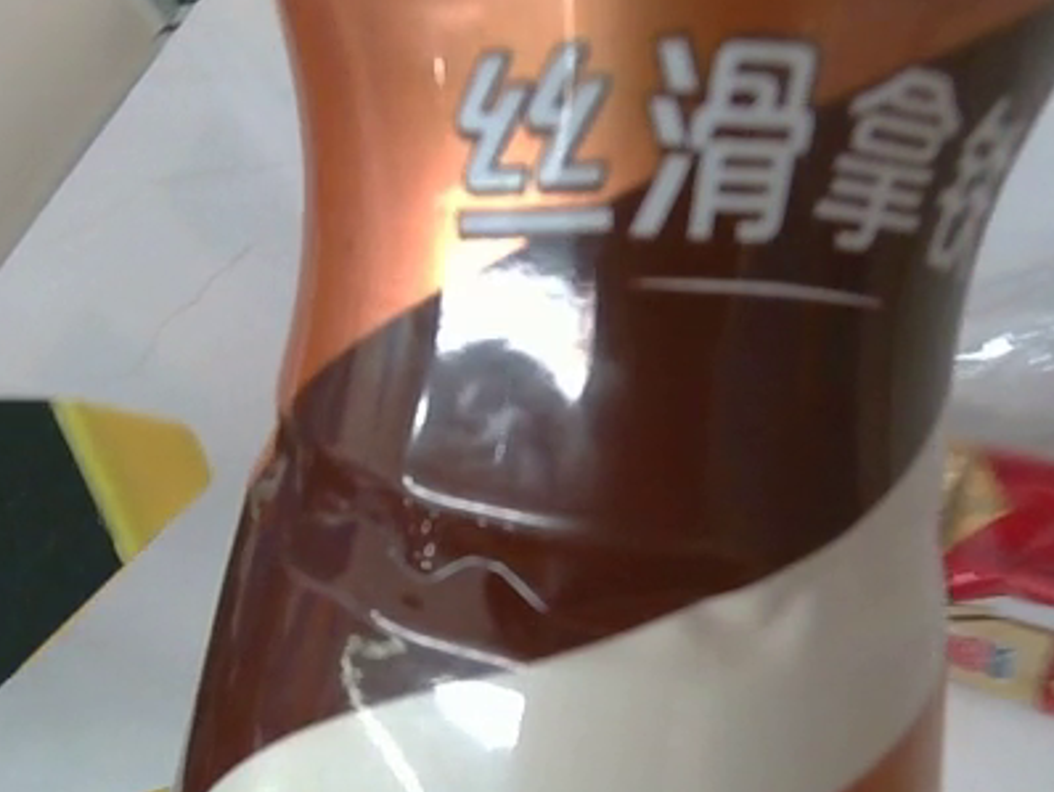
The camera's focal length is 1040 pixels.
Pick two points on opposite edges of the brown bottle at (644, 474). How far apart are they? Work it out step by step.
Real size ~ 4.2 cm
Edge pixels: (279, 428), (936, 512)
Size in pixels = sqrt((936 - 279)**2 + (512 - 428)**2) = 662 px
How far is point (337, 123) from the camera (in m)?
0.063
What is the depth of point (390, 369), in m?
0.061
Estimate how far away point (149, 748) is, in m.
0.448
